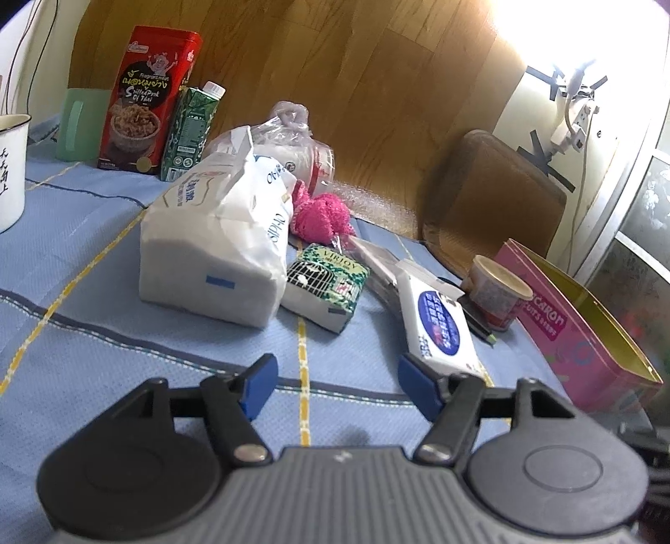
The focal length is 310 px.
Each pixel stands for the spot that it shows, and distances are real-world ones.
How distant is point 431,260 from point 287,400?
34.7cm

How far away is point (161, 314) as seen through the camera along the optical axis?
155 millimetres

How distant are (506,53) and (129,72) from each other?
1.909 feet

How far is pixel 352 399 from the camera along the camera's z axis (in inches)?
6.46

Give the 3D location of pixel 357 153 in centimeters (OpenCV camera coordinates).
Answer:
(2.5, -21.2, 46.9)

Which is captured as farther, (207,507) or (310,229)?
(310,229)

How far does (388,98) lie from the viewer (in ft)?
1.390

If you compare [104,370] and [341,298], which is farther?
[341,298]

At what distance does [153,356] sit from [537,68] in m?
0.708

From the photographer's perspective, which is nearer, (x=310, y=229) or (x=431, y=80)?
(x=310, y=229)

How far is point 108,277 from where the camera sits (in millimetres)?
155

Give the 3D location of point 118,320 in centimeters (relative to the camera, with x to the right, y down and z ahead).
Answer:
(-12.2, 2.0, 13.7)

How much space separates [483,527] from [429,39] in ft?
1.819

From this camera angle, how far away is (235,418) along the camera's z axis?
0.072 m

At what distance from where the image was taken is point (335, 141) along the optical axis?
45.3cm

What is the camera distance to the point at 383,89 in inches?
16.26

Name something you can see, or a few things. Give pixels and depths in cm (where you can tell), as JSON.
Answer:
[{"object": "blue tablecloth", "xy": [125, 356], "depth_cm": 12.3}, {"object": "clear plastic bag", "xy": [289, 138]}, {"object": "green Virjoy tissue pack", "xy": [324, 287], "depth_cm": 20.6}, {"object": "paper cup", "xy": [496, 295], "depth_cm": 30.6}, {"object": "pink fluffy cloth", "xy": [320, 218], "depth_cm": 28.9}, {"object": "open pink tin box", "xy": [586, 334], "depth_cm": 26.5}]

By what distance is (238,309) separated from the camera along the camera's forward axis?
169mm
